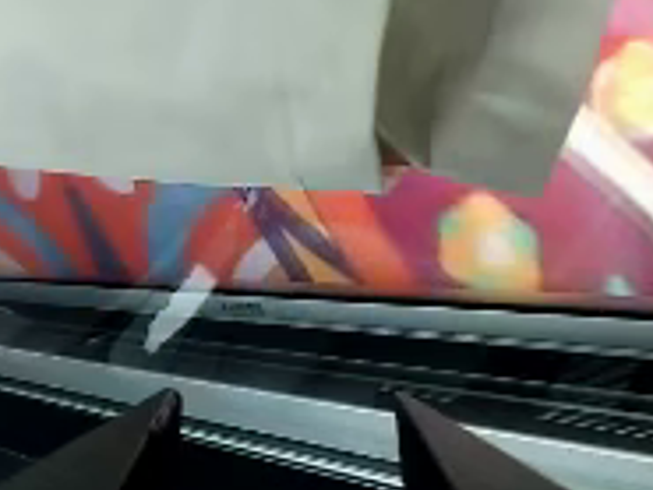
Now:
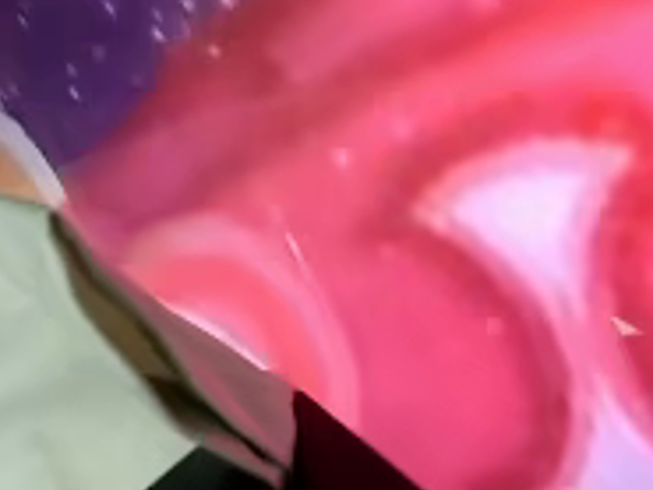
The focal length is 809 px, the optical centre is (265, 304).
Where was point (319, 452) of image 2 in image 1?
on the gripper
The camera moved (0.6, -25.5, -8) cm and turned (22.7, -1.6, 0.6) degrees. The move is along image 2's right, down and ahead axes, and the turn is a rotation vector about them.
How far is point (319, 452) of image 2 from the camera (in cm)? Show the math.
Match in image 1: it moves with the camera, so can't triangulate
Depth by eye ≈ 13.1 cm
